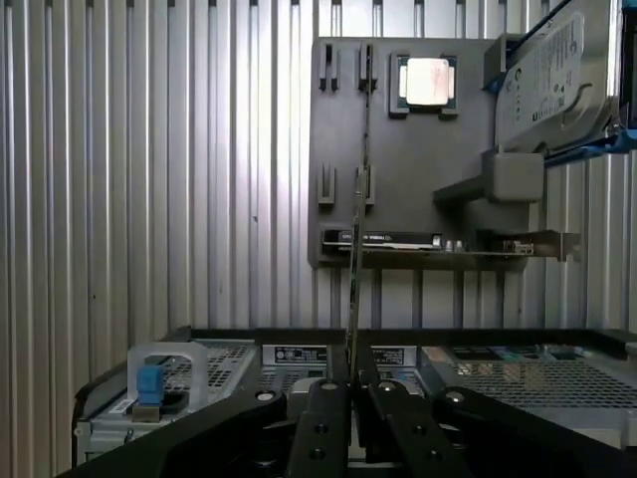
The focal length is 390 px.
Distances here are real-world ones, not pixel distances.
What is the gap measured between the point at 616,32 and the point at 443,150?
0.159 m

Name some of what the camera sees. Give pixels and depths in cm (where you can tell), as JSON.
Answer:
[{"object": "ram", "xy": [356, 240]}, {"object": "holder", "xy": [398, 158], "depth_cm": 36.6}]

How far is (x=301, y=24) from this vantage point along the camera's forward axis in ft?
1.234

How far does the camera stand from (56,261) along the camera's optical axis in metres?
0.383

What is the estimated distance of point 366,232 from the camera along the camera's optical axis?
0.301 meters

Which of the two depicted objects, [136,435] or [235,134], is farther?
[235,134]

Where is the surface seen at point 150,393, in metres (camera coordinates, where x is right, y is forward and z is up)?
(-0.095, 0.220, -0.085)

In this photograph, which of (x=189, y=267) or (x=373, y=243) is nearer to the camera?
(x=373, y=243)

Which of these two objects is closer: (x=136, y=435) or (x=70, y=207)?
(x=136, y=435)

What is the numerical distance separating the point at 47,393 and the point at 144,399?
242mm

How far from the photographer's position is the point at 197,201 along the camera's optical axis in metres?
0.379

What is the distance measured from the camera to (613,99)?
0.219 m

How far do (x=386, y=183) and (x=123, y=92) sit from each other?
0.270m

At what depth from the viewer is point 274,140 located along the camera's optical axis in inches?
14.86

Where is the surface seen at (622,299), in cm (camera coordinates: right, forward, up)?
(29.4, 37.3, -5.4)

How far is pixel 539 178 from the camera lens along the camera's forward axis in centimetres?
22.8

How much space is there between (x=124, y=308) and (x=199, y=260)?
0.088 metres

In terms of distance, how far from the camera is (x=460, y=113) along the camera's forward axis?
364 mm
